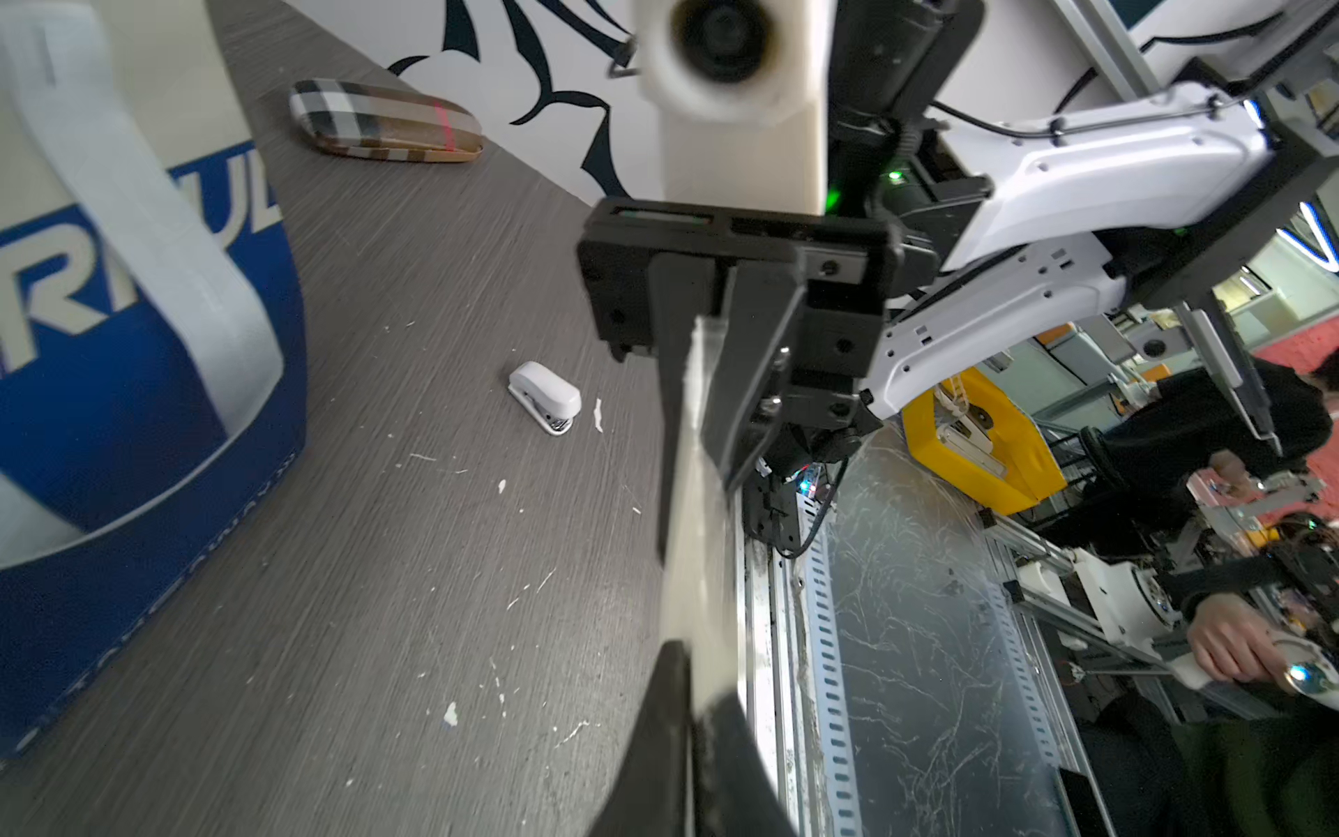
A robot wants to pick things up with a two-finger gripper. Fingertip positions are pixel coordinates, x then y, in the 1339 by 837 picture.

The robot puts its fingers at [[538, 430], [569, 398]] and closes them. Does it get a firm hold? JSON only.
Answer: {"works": true}

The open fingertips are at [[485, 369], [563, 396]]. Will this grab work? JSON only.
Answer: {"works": false, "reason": "slips"}

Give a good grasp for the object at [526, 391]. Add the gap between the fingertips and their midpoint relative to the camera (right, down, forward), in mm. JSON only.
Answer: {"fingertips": [[491, 390], [582, 409]], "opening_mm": 78, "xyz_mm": [-121, -2, 396]}

